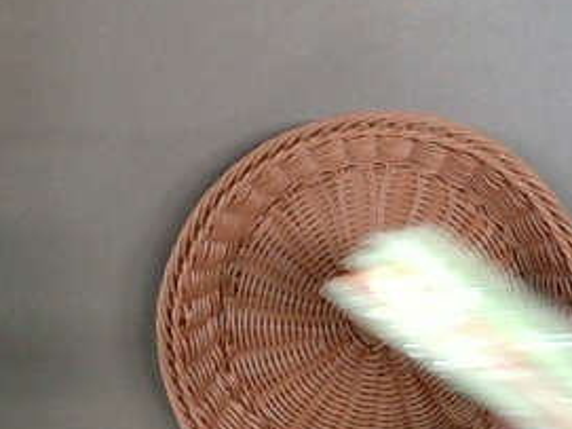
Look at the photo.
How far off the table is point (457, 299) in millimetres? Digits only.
109
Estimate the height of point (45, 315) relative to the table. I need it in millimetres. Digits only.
0
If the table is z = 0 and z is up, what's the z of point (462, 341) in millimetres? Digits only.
119
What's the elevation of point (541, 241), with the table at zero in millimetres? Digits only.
39
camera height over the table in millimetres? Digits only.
581
